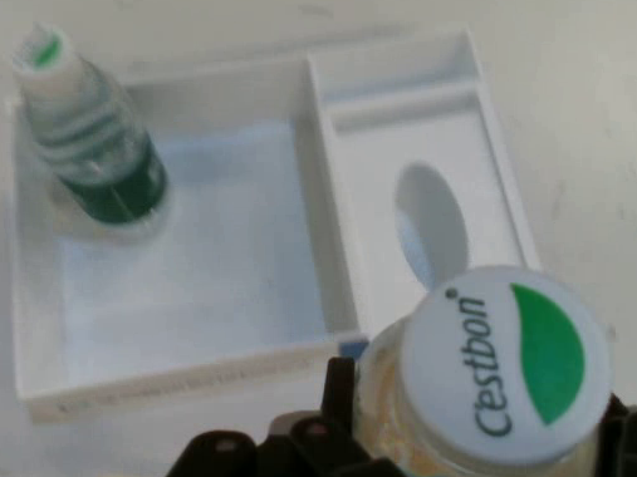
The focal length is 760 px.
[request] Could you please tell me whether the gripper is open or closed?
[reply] The gripper appears to be closed around the bottle with the Cestbon cap.
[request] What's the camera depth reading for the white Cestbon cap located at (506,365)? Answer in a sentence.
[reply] From the viewpoint of this photo, the white Cestbon cap located at (506,365) is 13.8 cm away.
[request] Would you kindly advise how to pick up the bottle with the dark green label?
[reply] Please grasp it gently around its body and lift it straight up, so that the clear plastic isn't squashed and the bottle doesn't tip over.
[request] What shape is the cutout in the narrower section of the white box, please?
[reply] The cutout is oval.
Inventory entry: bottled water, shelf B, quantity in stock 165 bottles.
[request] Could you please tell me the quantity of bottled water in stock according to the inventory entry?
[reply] The inventory entry lists 165 bottles in stock.
